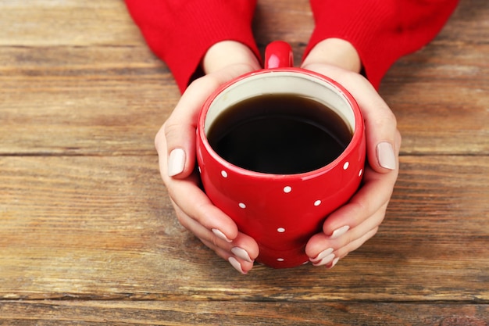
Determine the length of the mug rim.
0.094 metres or so.
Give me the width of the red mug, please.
Just about 0.097 metres.
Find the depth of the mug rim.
About 0.419 metres from the camera.
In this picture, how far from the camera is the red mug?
I'd estimate 0.423 metres.
